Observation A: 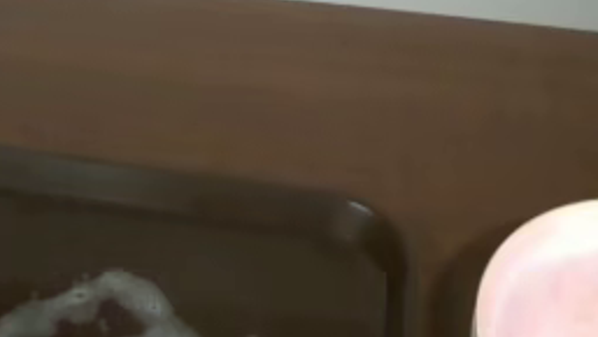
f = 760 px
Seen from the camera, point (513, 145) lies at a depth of 0.461 meters.
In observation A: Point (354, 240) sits 0.375 meters from the camera.
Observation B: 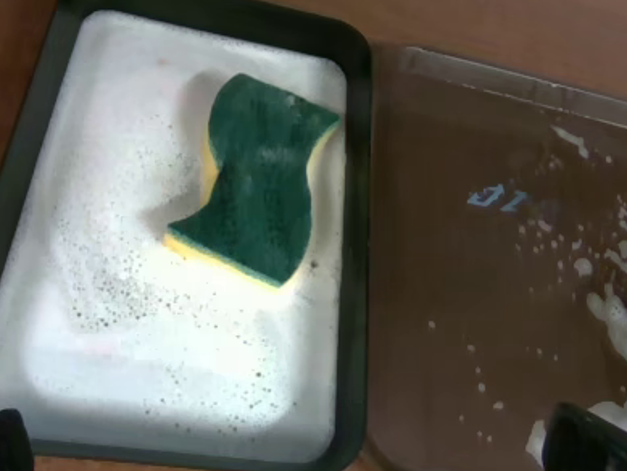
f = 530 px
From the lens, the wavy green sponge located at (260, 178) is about 0.290 meters away.
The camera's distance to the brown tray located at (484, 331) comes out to 0.326 meters.
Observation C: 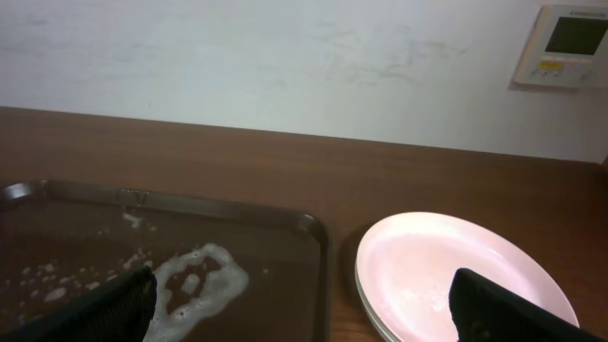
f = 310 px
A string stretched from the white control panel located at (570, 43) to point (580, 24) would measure 0.028 meters.
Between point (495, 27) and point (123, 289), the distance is 0.639 meters.
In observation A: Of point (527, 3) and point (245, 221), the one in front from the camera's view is point (245, 221).
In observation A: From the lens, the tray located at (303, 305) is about 0.340 meters away.
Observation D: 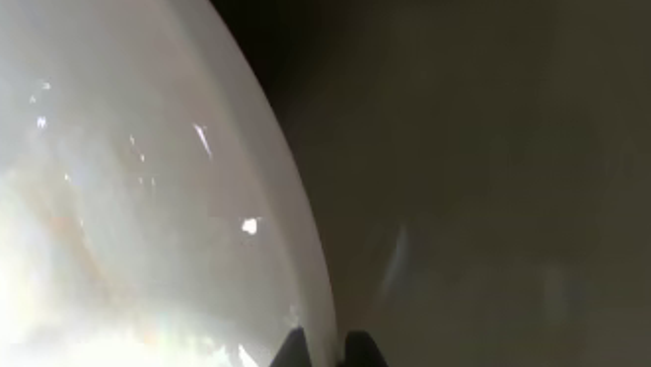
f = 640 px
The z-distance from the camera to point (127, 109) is 0.105 meters.
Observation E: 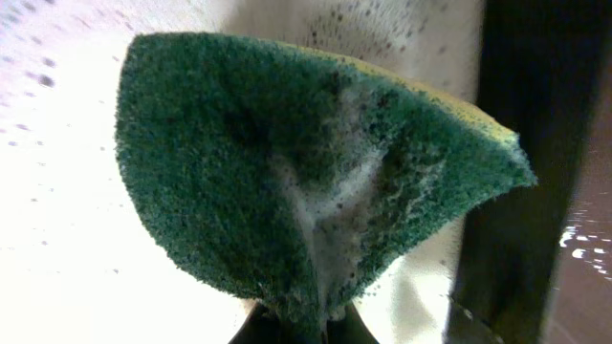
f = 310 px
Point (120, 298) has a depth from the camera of 0.108 meters.
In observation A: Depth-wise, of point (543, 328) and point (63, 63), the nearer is point (543, 328).
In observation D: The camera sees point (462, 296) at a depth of 0.143 meters.
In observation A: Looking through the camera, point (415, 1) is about 0.616 meters away.
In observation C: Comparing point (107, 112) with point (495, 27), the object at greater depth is point (107, 112).
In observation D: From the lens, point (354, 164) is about 0.140 meters away.
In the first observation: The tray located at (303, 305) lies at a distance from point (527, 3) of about 0.377 meters.
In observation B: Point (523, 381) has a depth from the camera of 0.319 meters.
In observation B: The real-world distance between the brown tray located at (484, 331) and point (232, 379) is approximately 0.159 meters.
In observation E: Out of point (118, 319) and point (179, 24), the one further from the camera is point (118, 319).
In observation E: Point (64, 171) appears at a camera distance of 0.095 meters.
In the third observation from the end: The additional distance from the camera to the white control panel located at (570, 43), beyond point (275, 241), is 0.159 meters.
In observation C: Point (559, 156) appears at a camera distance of 0.621 meters.
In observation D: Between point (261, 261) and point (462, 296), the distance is 0.054 meters.
